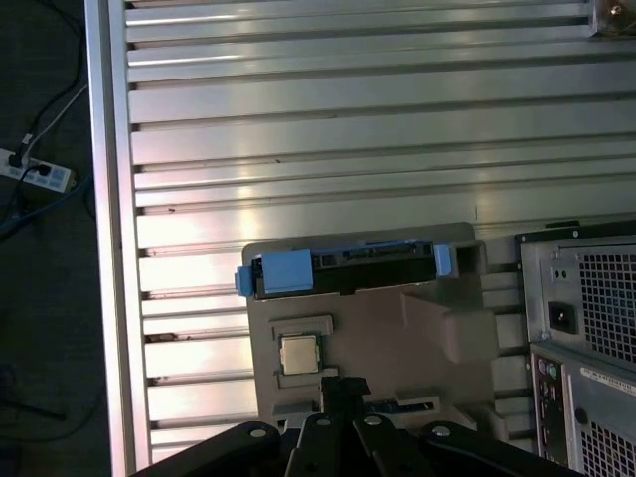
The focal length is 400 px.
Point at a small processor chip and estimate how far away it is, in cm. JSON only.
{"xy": [299, 352], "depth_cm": 34.7}
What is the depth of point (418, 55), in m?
0.380
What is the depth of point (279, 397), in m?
0.355
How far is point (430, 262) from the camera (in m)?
0.216
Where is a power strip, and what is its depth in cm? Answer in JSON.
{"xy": [37, 177], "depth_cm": 118.2}
